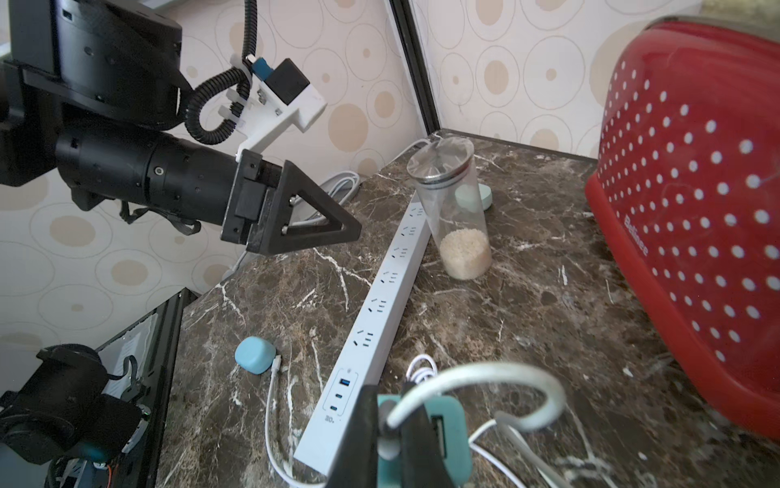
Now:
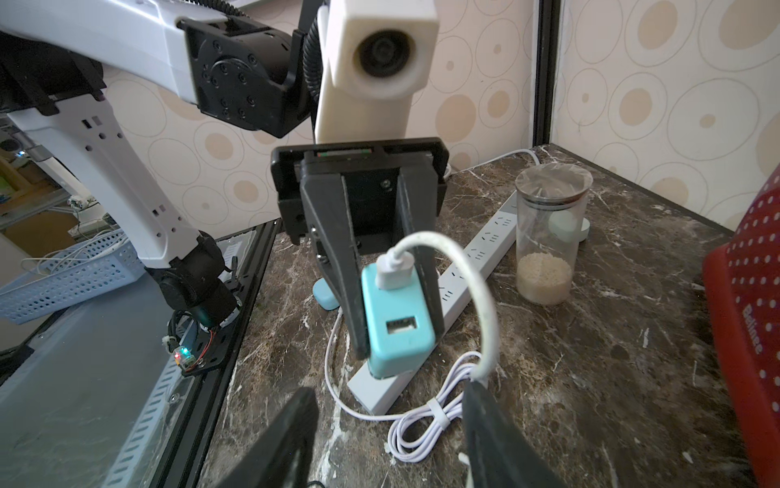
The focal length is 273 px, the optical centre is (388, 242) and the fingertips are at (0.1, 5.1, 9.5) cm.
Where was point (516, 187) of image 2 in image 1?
[410, 174]
